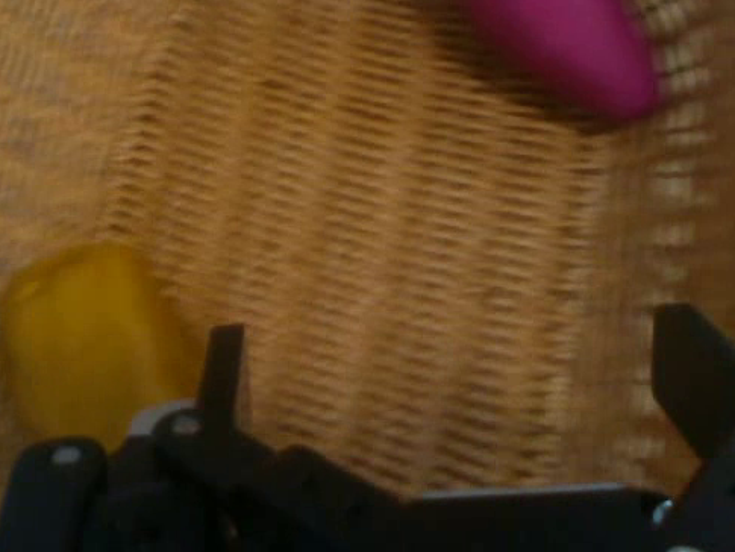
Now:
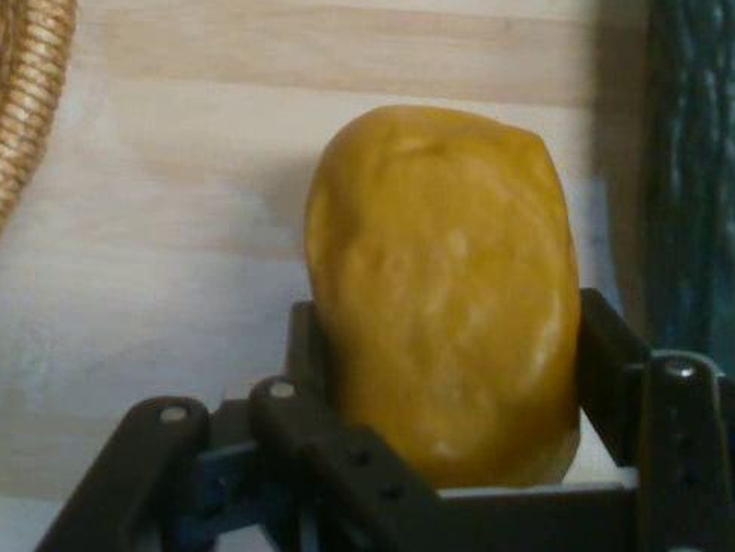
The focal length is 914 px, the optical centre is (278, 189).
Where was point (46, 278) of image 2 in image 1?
out of view
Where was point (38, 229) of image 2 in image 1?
out of view
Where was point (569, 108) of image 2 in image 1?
out of view
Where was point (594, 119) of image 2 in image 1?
out of view
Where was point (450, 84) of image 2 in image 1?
out of view
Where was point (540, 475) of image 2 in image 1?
out of view
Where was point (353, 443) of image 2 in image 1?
on the gripper
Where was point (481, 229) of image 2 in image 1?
out of view
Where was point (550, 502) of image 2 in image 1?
on the gripper
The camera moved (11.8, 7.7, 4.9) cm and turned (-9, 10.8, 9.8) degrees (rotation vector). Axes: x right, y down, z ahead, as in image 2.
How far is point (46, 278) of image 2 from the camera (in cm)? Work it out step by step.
In image 1: out of view, so can't triangulate
Depth ≈ 25.4 cm
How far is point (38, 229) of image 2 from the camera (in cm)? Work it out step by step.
In image 1: out of view, so can't triangulate
Depth ≈ 25.5 cm
